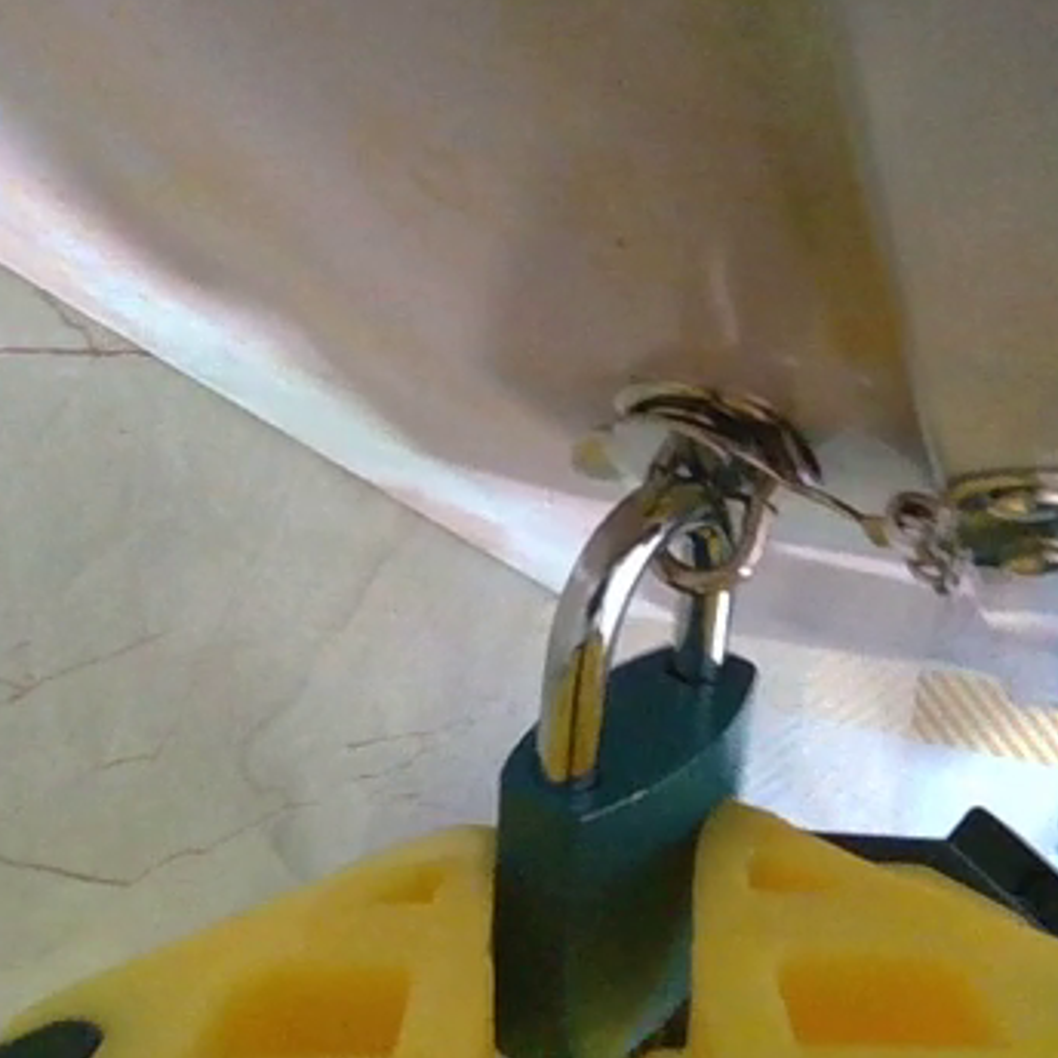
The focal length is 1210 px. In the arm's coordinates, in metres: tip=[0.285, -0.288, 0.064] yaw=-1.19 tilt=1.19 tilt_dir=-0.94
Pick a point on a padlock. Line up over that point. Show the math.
Padlock: pixel (610, 785)
Going straight down, the gripper lands at: (114, 773)
Error right in the image: about -0.007 m, ignoring height (the point only appears right of the landing spot because of the viewpoint)
Error up in the image: about 0.012 m
Image right, in the arm's axes = (cos(yaw), sin(yaw)) = (cos(-1.19), sin(-1.19)) = (0.372, -0.928)
Image up, in the arm's axes = (-sin(yaw), cos(yaw)) = (0.928, 0.372)
Move = error right * image right + error up * image up = -0.007 * (0.372, -0.928) + 0.012 * (0.928, 0.372) = (0.009, 0.011) m
New position = tip + move = (0.285, -0.288) + (0.009, 0.011) = (0.294, -0.277) m
Distance to move = sqrt(0.009^2 + 0.011^2) = 0.014 m
Lined up to begin with (within 0.02 m)? 0.014 < 0.02, so yes
